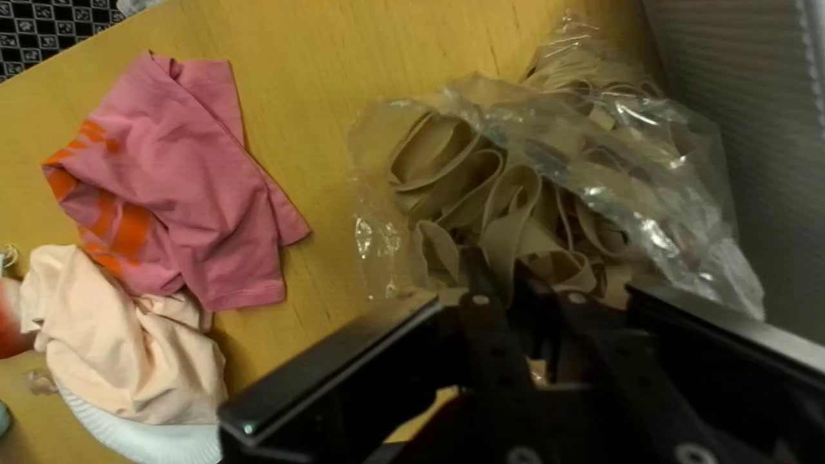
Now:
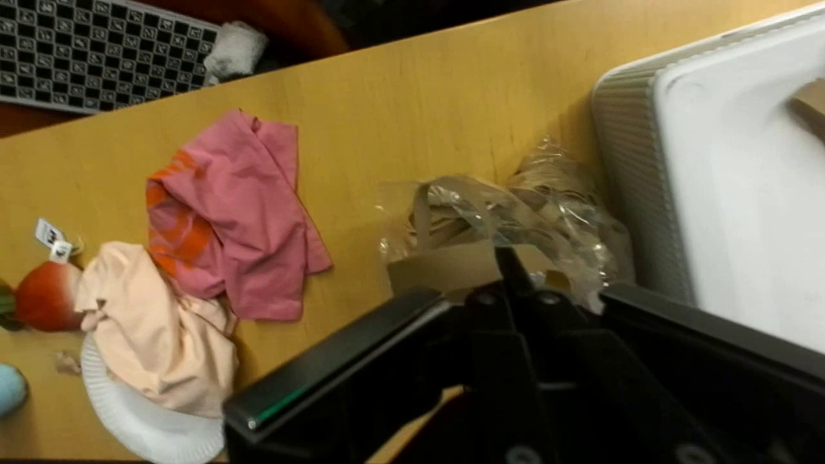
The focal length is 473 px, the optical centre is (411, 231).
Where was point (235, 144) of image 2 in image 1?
[154, 100]
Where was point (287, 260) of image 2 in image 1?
[254, 235]
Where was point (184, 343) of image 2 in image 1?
[152, 351]
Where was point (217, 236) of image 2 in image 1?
[160, 220]
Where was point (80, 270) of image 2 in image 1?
[19, 284]
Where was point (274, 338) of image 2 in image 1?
[261, 323]
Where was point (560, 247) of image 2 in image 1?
[625, 172]
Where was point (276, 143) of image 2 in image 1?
[207, 89]
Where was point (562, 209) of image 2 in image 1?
[618, 109]
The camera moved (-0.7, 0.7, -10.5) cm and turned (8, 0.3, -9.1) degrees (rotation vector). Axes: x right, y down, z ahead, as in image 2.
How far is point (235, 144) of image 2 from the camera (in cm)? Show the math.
Same point in image 1: (154, 100)
Lens distortion: small
Corrected for the turn = (154, 100) rotated by (-8, -0.3, 9.1) degrees = (178, 131)
Disparity in x = 178 - 235 = -57 px
Pixels from centre = 178 - 411 = -233 px
Depth = (focal length × move right - pixels from centre × move ahead) / disparity = (473 × (-0.7) - (-233) × (-10.5)) / (-57) = (-331.1 - 2446.5) / (-57) = -2777.6 / (-57) = 48.7 cm
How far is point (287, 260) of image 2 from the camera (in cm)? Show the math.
Same point in image 1: (254, 235)
Lens distortion: small
Corrected for the turn = (254, 235) rotated by (-8, -0.3, 9.1) degrees = (246, 276)
Disparity in x = 246 - 287 = -41 px
Pixels from centre = 246 - 411 = -165 px
Depth = (focal length × move right - pixels from centre × move ahead) / disparity = (473 × (-0.7) - (-165) × (-10.5)) / (-41) = (-331.1 - 1732.5) / (-41) = -2063.6 / (-41) = 50.3 cm
